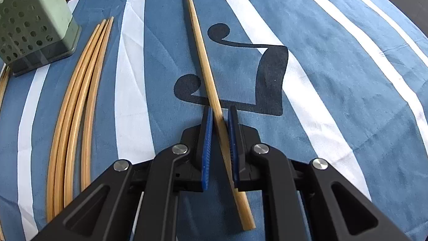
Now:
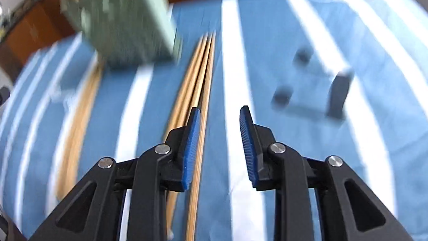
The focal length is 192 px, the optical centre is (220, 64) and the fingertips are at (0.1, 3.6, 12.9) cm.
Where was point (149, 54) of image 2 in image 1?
[45, 49]
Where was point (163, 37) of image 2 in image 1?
[53, 27]
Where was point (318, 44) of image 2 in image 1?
[240, 17]
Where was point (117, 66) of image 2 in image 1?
[20, 69]
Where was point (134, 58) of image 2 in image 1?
[32, 57]
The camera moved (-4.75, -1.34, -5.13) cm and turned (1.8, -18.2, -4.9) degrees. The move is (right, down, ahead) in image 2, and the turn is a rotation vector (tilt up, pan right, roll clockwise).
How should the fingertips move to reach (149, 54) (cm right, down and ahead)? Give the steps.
In image 1: (45, 49)
Lens distortion: too large to triangulate
Estimated depth ≈ 24.8 cm
Right of the camera ≈ -9.6 cm
Down from the camera ≈ -1.4 cm
From the fingertips = (right, down, depth) − fingertips = (-9.6, -1.4, 24.8) − (0.1, 3.6, 12.9) = (-9.7, -5.0, 11.9) cm
Between the fingers? no
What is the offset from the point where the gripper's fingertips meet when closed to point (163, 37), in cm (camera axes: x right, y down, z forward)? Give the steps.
In image 1: (53, 27)
Lens distortion: too large to triangulate
Estimated depth ≈ 23.1 cm
Right of the camera ≈ -7.1 cm
Down from the camera ≈ -3.3 cm
From the fingertips = (right, down, depth) − fingertips = (-7.1, -3.3, 23.1) − (0.1, 3.6, 12.9) = (-7.2, -6.9, 10.2) cm
Between the fingers? no
